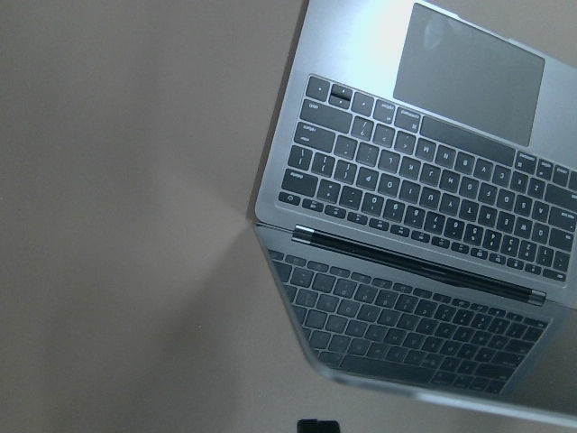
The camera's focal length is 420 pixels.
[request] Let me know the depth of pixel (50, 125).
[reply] The camera is 28.8cm from pixel (50, 125).
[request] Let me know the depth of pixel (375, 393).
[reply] The camera is 33.8cm from pixel (375, 393).
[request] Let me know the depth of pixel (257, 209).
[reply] The camera is 31.2cm from pixel (257, 209).
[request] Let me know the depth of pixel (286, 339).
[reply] The camera is 32.3cm from pixel (286, 339).
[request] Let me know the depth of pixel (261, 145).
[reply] The camera is 32.2cm from pixel (261, 145).
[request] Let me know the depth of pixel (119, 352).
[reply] The camera is 29.5cm from pixel (119, 352).
